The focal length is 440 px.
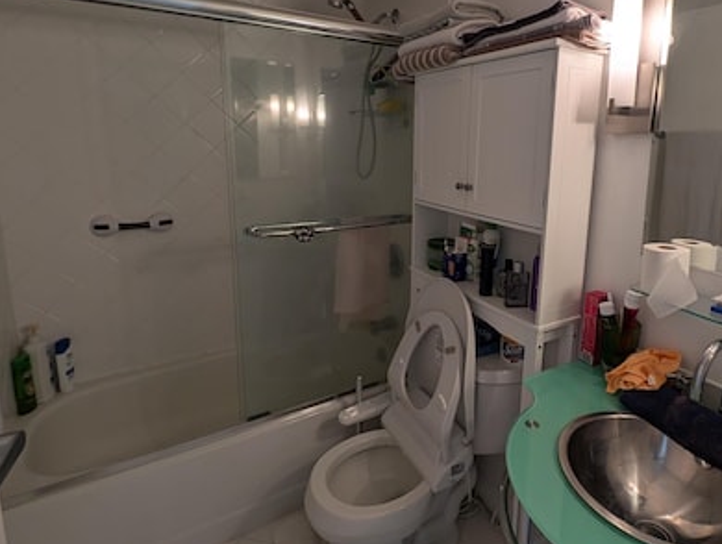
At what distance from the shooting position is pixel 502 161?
125 centimetres

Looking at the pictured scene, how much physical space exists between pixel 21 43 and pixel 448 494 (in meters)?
2.39

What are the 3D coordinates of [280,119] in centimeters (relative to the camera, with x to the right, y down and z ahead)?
(-31, -63, 180)

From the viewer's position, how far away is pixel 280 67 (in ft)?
5.66

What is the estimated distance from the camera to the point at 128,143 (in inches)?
84.3

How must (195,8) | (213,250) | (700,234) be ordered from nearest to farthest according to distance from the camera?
1. (700,234)
2. (195,8)
3. (213,250)

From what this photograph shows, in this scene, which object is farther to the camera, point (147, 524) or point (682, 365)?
point (147, 524)

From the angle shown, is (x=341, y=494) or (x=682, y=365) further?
(x=341, y=494)

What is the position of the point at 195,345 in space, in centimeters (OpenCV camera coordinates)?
(-81, 34, 250)

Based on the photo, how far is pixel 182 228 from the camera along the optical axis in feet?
7.64

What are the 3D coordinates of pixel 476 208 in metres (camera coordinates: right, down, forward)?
(0.38, -0.21, 1.38)

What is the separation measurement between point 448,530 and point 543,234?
121 centimetres

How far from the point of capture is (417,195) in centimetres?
170

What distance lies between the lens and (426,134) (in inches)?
62.1

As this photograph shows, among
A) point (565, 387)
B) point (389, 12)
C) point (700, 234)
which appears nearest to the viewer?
point (700, 234)

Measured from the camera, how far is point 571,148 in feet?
3.67

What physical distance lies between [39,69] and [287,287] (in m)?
1.33

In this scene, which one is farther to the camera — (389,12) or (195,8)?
(389,12)

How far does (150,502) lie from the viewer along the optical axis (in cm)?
173

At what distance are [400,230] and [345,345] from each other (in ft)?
1.90

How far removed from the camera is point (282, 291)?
1967 millimetres

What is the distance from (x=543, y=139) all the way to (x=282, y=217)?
1.12m

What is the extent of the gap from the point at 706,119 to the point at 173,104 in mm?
2143
